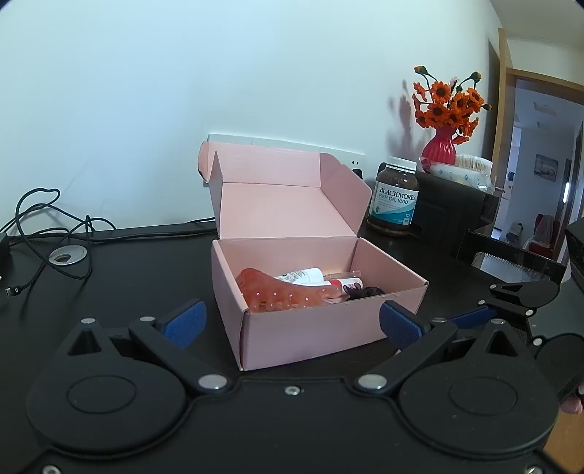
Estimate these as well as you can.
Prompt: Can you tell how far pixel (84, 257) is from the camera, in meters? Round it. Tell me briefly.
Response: Approximately 0.27m.

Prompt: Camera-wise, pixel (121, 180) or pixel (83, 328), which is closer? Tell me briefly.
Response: Pixel (83, 328) is in front.

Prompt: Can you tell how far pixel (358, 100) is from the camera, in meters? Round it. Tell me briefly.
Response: Somewhere near 0.60m.

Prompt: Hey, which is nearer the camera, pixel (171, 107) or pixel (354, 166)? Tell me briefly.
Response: Going with pixel (171, 107).

